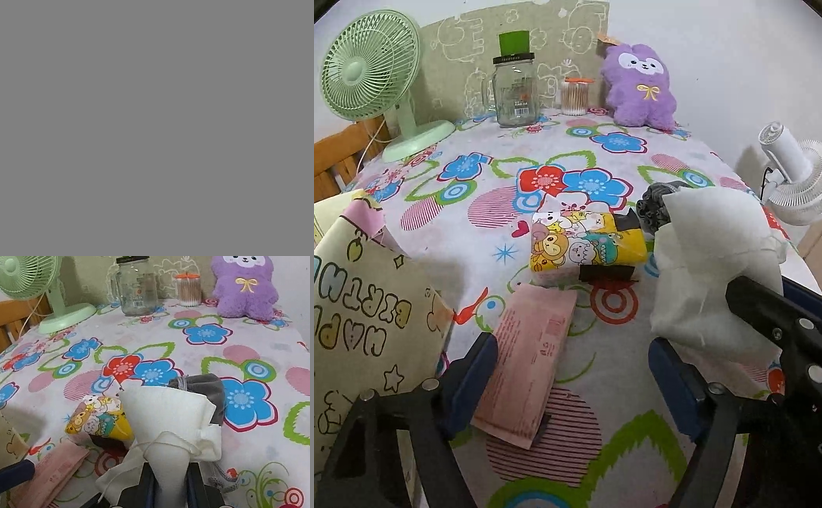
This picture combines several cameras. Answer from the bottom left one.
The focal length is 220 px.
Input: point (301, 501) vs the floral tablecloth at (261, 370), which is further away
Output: the floral tablecloth at (261, 370)
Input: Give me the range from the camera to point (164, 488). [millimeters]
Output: 99 millimeters
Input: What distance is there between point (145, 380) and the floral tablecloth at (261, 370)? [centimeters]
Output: 14.8 centimeters
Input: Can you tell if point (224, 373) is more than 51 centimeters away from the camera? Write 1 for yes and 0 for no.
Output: 0
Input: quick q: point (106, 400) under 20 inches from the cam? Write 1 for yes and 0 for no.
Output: 1
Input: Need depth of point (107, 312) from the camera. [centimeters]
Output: 55.3 centimeters
